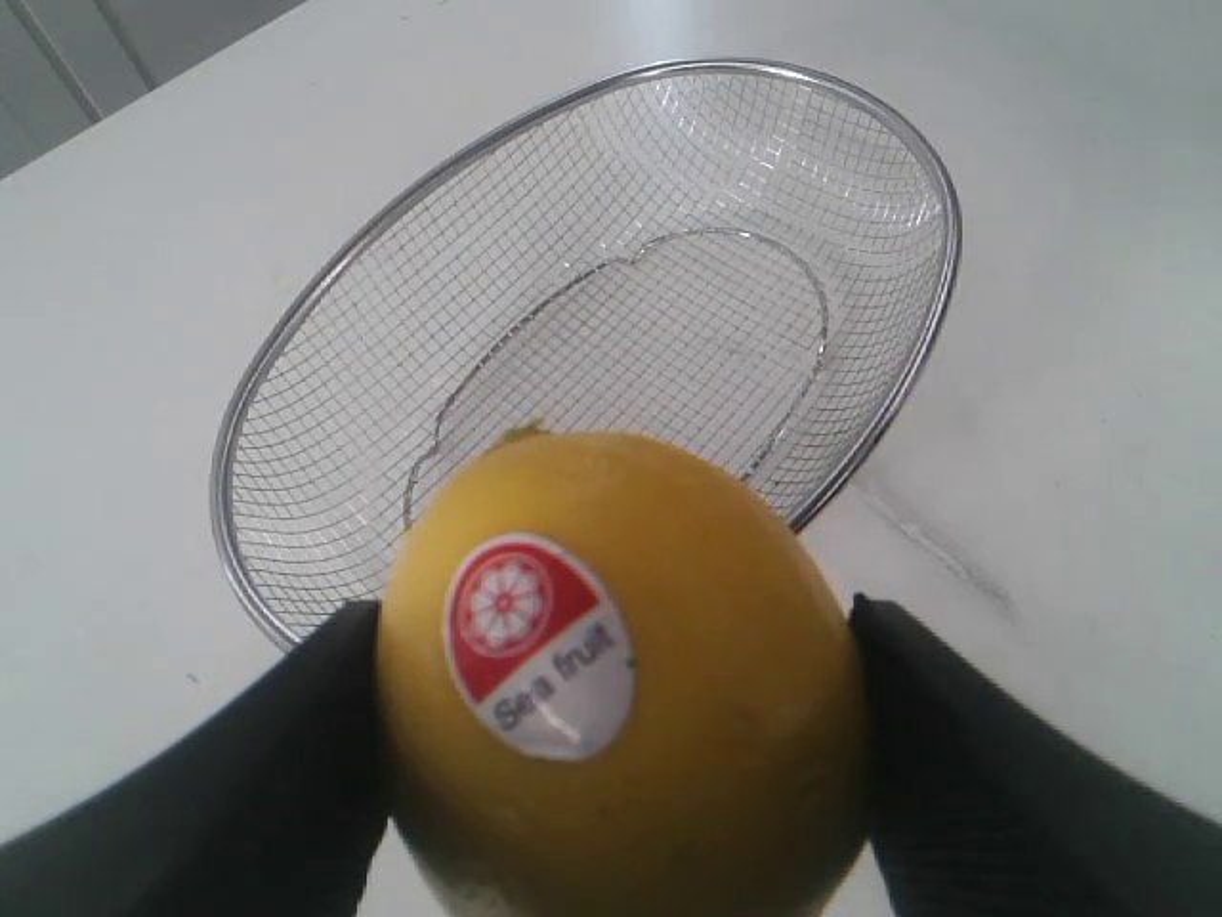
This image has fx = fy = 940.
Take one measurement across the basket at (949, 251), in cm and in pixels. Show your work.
Physical size ≈ 30.4 cm
Edges: (223, 415), (961, 242)
Size in the image = √((961 − 223)² + (415 − 242)²) = 758 px
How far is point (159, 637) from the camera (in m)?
0.366
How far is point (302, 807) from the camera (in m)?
0.088
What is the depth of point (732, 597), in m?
0.097
